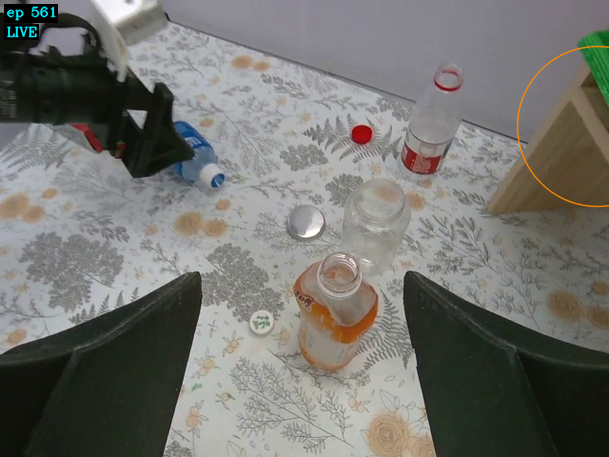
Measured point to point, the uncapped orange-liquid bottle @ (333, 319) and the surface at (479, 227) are 0.320 meters apart.
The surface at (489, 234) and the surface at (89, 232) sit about 0.555 meters from each other.
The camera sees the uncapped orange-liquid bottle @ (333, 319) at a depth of 0.280 meters.
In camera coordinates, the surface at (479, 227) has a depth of 0.506 meters.
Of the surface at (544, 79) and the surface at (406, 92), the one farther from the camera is the surface at (406, 92).
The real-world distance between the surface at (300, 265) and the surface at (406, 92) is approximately 0.371 meters.
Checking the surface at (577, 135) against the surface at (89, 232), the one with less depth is the surface at (577, 135).
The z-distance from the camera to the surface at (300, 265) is 0.490 meters.
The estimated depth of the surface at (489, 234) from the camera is 0.500 meters.
